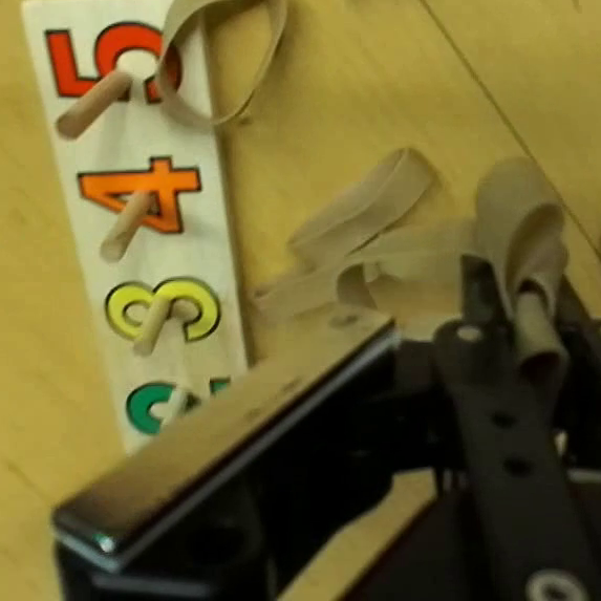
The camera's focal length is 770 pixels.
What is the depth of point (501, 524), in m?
0.078
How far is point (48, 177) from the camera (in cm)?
26.7
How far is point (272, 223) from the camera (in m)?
0.274
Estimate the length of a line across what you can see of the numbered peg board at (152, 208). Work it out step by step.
True span ≈ 5.4 cm
Endpoints: (72, 227), (224, 192)
Apparent span = √((224 − 72)² + (227 − 192)²) = 156 px
